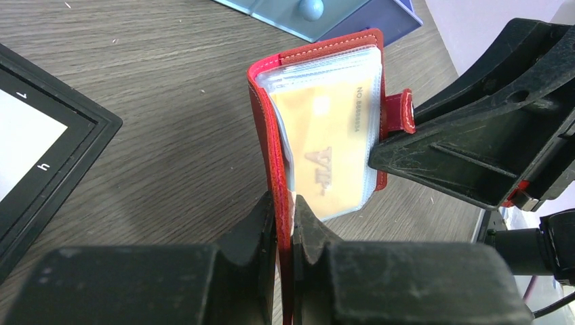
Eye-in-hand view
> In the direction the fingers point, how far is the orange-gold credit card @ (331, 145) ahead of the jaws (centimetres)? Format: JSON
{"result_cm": 2.4}
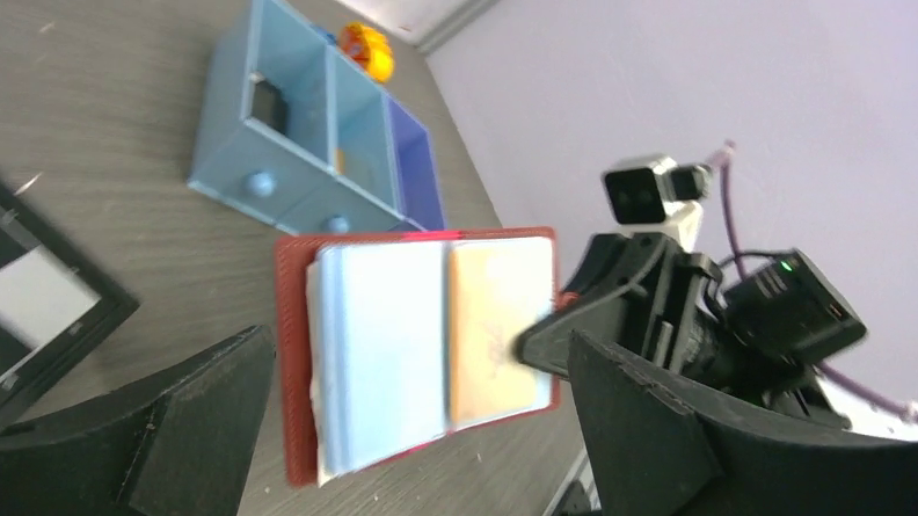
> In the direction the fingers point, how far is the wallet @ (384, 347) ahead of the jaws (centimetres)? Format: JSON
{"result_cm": 3.2}
